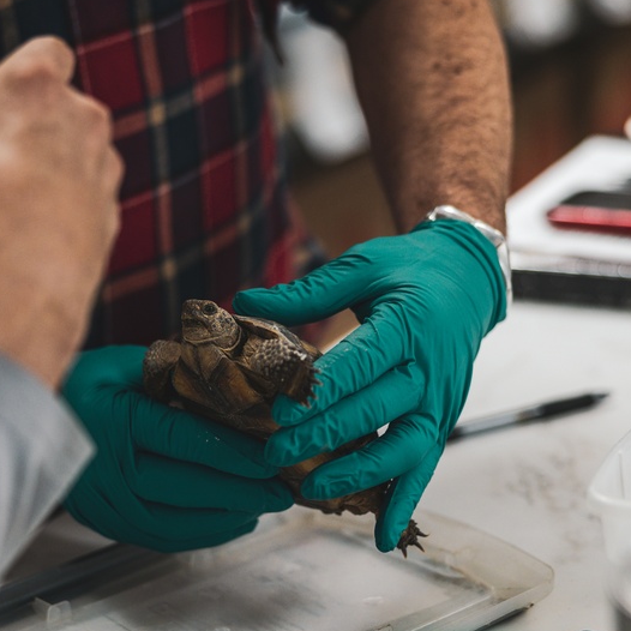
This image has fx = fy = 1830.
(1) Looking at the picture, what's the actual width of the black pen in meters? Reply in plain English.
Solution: A grasp on the black pen requires a jaw opening of about 0.010m.
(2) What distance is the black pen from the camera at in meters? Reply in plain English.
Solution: The camera is separated from the black pen by 1.246m.
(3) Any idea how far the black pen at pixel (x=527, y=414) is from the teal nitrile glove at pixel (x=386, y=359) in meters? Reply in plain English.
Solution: The direct distance between the black pen at pixel (x=527, y=414) and the teal nitrile glove at pixel (x=386, y=359) works out to 0.258m.
